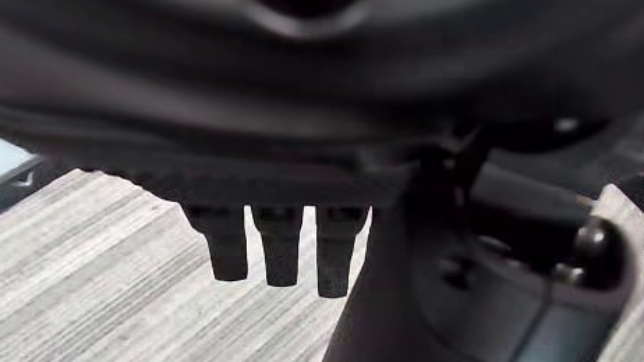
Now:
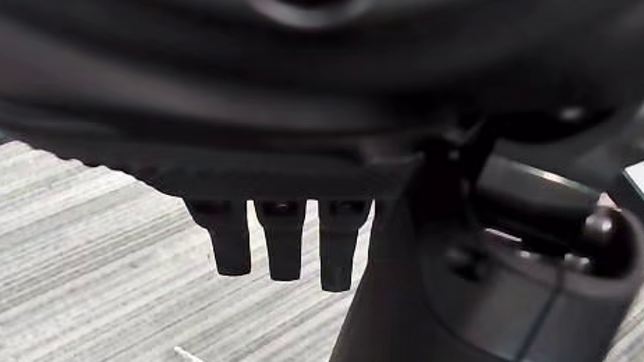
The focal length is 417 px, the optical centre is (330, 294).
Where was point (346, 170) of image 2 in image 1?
on the gripper
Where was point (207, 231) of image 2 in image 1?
moved
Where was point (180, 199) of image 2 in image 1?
moved
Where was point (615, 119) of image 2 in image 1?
on the gripper
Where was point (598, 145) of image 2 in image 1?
on the gripper
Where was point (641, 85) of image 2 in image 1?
on the gripper
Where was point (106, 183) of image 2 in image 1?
moved
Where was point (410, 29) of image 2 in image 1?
on the gripper
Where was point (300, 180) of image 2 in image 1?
on the gripper
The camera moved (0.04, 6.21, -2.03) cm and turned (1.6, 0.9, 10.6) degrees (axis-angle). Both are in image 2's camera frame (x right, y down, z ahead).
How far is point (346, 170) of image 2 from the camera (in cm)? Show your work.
Match in image 1: it moves with the camera, so can't triangulate
Estimated depth ~ 6.0 cm
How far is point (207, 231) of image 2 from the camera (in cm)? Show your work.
Match in image 1: it moved, so can't triangulate
Estimated depth ~ 5.7 cm
